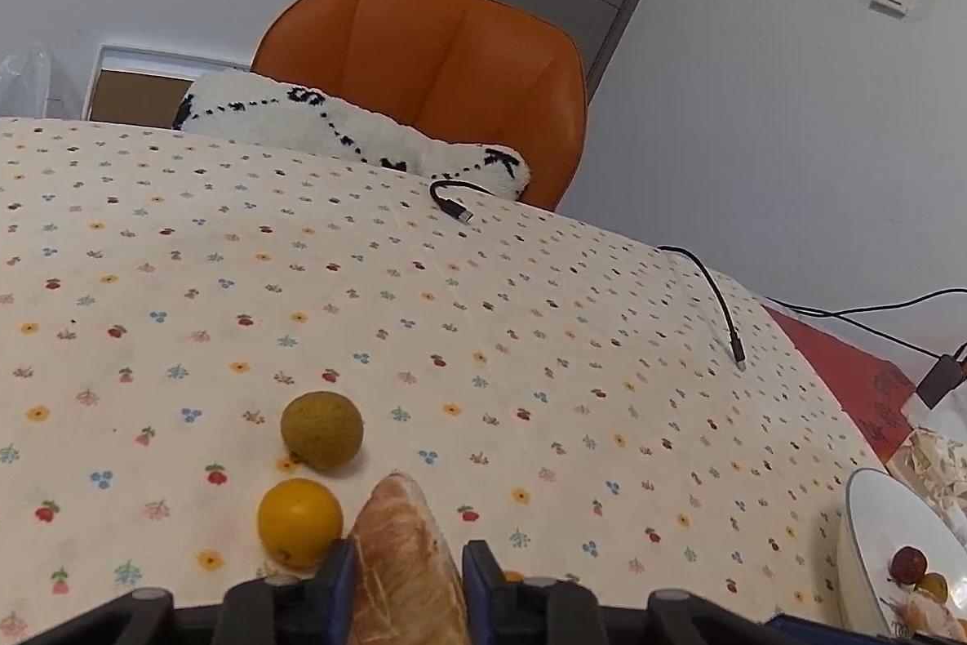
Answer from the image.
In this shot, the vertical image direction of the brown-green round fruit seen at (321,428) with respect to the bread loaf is up.
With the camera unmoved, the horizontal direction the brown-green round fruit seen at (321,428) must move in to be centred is right.
